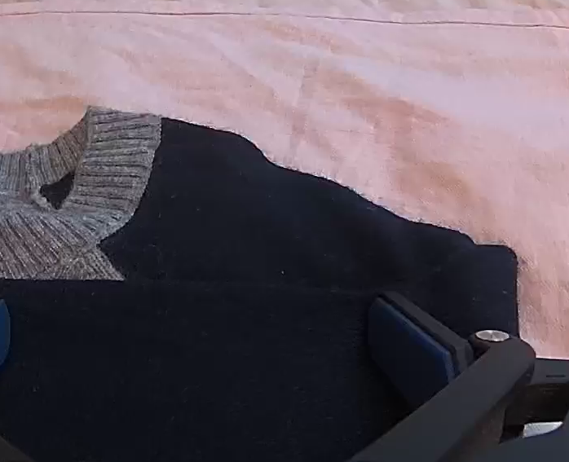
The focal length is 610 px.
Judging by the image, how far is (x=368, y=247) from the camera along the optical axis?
6.62 inches

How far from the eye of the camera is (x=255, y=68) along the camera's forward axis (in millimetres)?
259

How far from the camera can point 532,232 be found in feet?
0.574

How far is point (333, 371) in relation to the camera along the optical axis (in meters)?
0.127

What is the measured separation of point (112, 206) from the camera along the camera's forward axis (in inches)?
7.23

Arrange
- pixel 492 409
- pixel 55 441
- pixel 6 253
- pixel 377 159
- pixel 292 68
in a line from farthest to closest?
pixel 292 68 > pixel 377 159 > pixel 6 253 > pixel 55 441 > pixel 492 409

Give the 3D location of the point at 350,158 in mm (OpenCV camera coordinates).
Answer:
(23, -25, 208)

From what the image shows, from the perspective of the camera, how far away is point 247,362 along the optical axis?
13.8cm

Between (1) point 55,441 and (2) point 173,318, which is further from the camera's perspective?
(2) point 173,318

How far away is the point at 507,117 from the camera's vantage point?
222mm

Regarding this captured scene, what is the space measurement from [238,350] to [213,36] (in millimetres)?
193

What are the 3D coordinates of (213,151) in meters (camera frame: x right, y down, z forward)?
(-0.023, -0.026, 0.198)

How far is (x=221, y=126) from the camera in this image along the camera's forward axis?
227mm

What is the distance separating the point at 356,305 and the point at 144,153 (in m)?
0.095

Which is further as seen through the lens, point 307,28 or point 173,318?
point 307,28

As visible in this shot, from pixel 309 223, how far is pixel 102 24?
0.203 m

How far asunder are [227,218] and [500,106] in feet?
0.407

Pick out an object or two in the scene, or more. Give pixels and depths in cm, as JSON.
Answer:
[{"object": "pink bed", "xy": [486, 120], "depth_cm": 22.1}]
